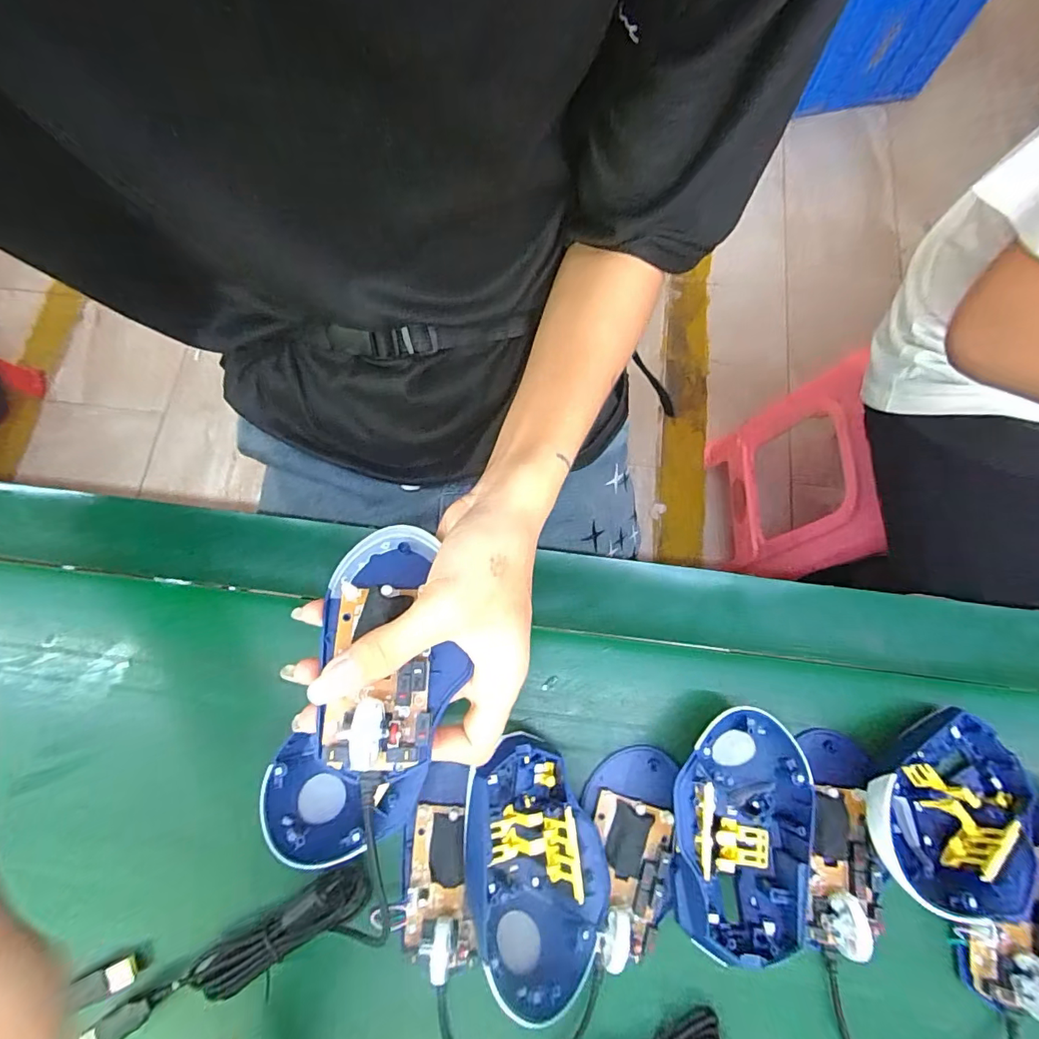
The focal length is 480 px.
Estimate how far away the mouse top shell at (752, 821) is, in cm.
26.9
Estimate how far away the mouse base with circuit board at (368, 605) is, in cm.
22.8
